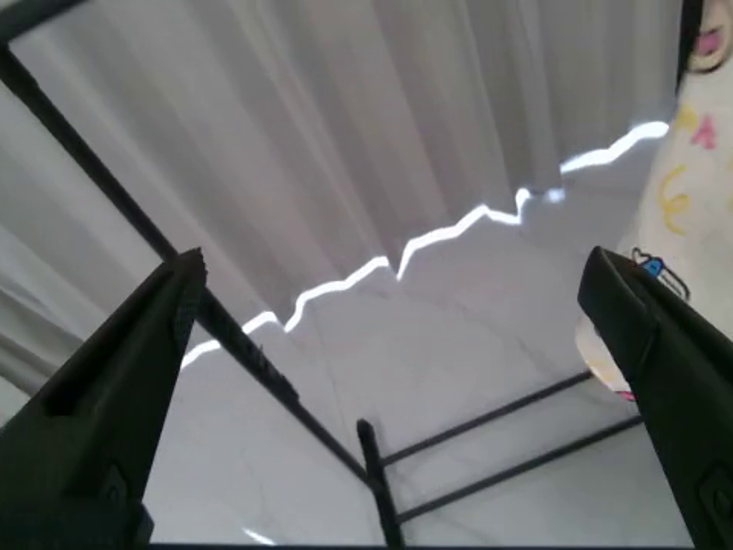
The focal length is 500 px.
[request] How far does the spot at [319, 77] lie from the point of view of this shot?
[reply] 1.3 m
[request] Distance from camera to the spot at [413, 57]: does it exceed 1 m? Write 1 for yes and 0 for no.
[reply] 1
[request] Give me the depth of the spot at [593, 153].
[reply] 1.7 m
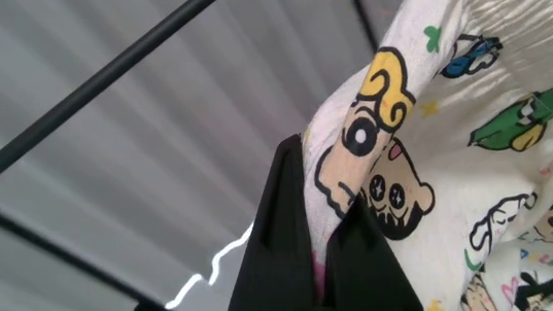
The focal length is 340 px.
[request] How far does the spot at [251, 40] lie from the point of view of this shot?
[reply] 1.3 m
[request] Distance from camera to the spot at [301, 46]: does it exceed 0.9 m? Write 1 for yes and 0 for no.
[reply] 1
[request] Give me the depth of the spot at [286, 49].
[reply] 1.4 m
